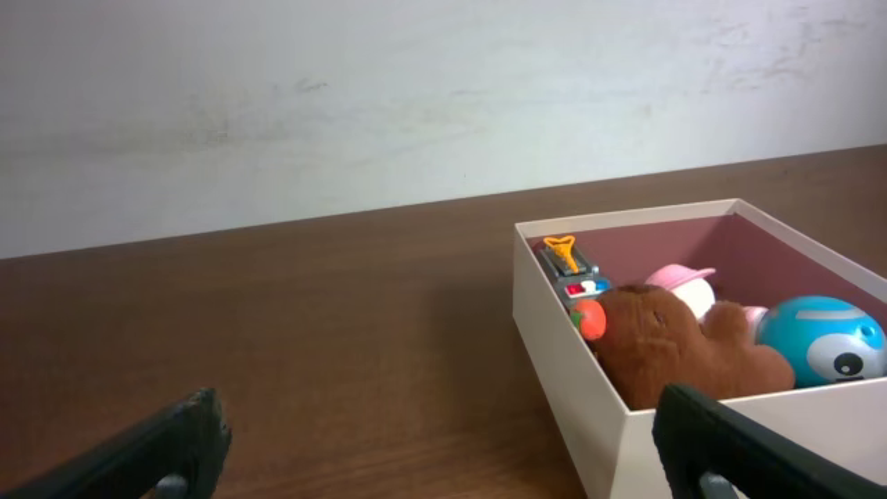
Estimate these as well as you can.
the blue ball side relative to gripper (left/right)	right
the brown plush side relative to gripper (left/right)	right
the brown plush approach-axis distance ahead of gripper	0.130 m
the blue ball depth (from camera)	0.248 m
